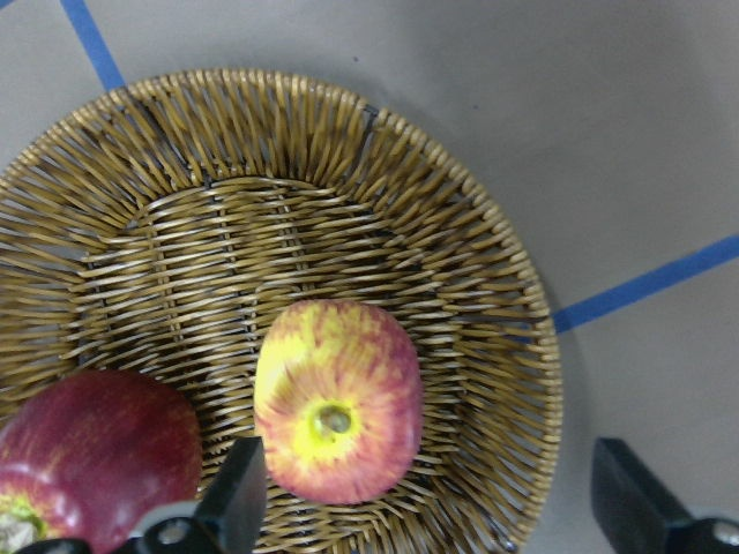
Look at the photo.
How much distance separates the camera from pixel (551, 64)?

22.3 cm.

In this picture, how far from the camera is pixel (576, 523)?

24.8 cm.

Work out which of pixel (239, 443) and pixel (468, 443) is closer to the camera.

Pixel (239, 443).

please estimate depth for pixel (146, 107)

20.1 cm.

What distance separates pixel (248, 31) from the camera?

22.8 cm.

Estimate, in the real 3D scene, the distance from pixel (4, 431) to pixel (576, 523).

24.1 cm.

